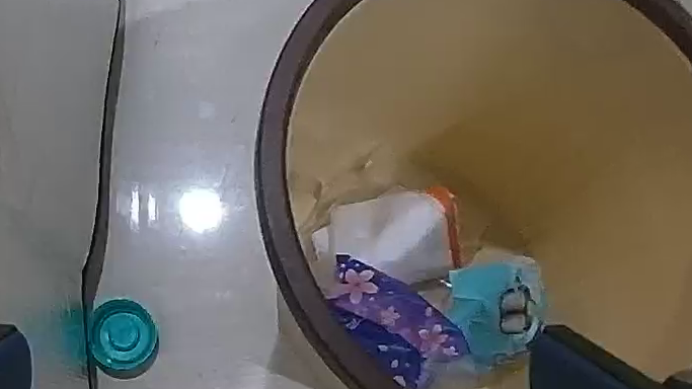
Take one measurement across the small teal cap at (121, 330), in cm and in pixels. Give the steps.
Physical span: about 5.8 cm
Edges: (120, 298), (123, 379)
Span in the image = sqrt((123 - 120)^2 + (379 - 298)^2) = 81 px
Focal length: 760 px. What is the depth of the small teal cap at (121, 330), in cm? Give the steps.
Distance from the camera = focal length * physical span / span in the image = 760 * 5.8 / 81 = 54.4 cm
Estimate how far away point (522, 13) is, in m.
0.393
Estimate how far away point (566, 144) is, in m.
0.459
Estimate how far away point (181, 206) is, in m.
0.561
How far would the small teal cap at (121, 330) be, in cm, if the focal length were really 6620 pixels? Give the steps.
Distance from the camera = focal length * physical span / span in the image = 6620 * 5.8 / 81 = 474.0 cm
